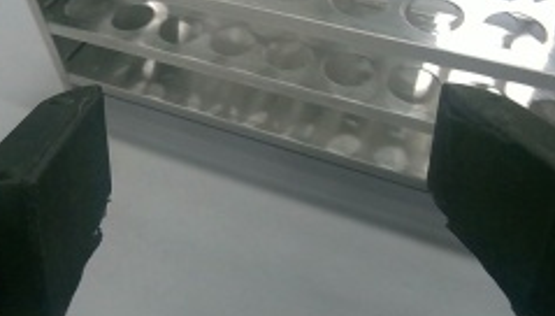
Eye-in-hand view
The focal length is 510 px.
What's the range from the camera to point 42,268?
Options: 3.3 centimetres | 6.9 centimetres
6.9 centimetres
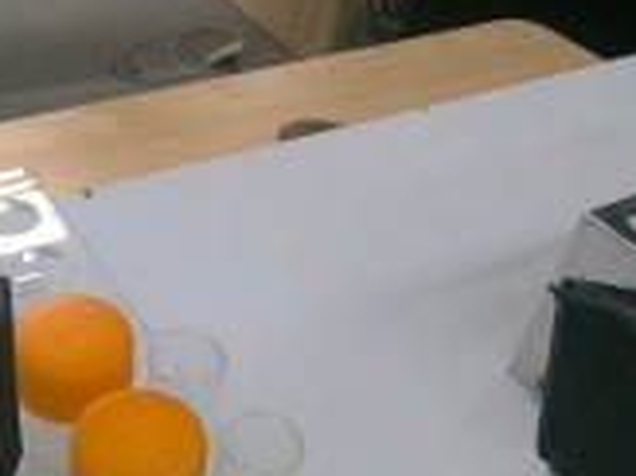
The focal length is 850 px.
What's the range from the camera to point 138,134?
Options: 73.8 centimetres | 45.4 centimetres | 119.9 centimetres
45.4 centimetres
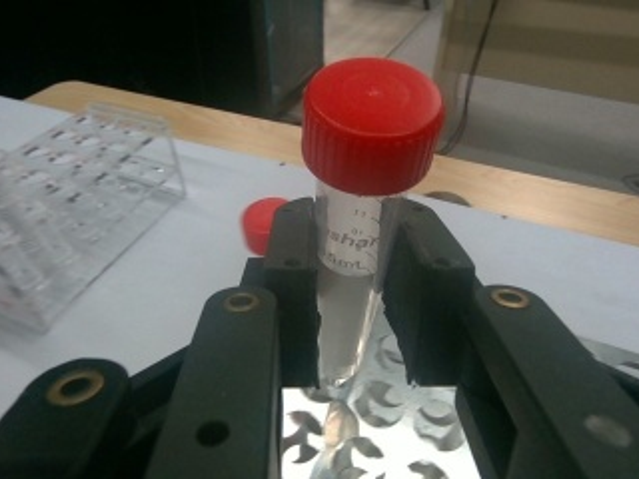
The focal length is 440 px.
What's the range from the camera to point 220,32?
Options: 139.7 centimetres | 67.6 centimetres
139.7 centimetres
